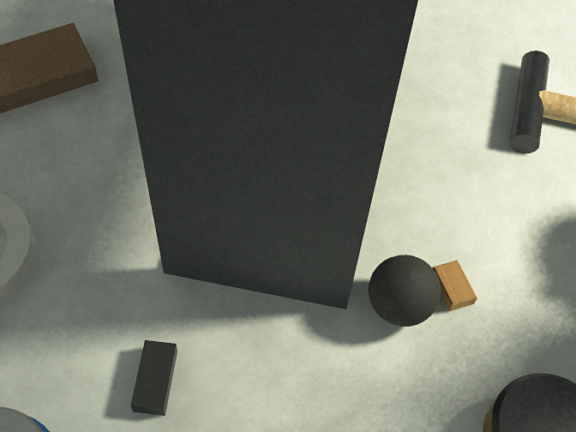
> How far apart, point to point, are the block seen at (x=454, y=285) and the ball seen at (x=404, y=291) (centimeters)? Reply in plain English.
Measured point to point, the block seen at (x=454, y=285) and the ball seen at (x=404, y=291) are 7.0 centimeters apart.
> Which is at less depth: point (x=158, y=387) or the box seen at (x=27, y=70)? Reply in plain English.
Point (x=158, y=387) and the box seen at (x=27, y=70) differ in depth, and the closer of them is point (x=158, y=387).
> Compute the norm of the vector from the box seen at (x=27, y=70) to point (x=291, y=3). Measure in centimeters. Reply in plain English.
The vector from the box seen at (x=27, y=70) to point (x=291, y=3) has a length of 43.8 centimeters.
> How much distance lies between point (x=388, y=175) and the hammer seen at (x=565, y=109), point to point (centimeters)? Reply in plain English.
Point (x=388, y=175) and the hammer seen at (x=565, y=109) are 18.1 centimeters apart.
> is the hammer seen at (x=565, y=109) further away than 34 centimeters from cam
Yes.
